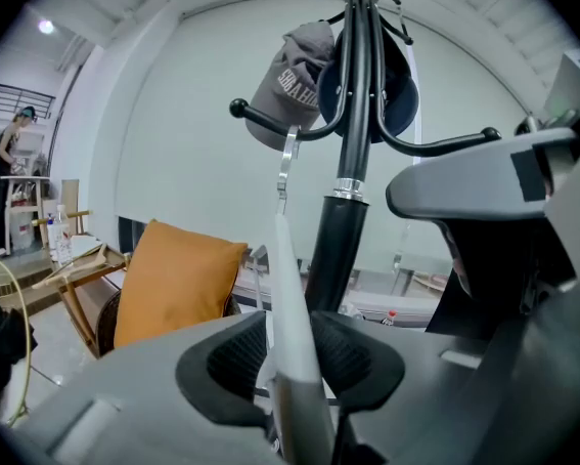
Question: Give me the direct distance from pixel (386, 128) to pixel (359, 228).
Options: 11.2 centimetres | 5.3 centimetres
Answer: 11.2 centimetres

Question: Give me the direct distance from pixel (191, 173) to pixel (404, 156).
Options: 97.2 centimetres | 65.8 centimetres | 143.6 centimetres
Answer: 97.2 centimetres

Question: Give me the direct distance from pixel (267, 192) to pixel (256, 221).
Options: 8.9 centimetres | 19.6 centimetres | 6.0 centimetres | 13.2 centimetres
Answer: 13.2 centimetres

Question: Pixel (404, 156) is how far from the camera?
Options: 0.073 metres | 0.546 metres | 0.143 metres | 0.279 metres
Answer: 0.546 metres

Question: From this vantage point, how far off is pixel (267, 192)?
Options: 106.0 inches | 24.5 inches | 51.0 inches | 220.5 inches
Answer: 24.5 inches

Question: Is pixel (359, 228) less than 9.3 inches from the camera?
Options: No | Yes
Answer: Yes

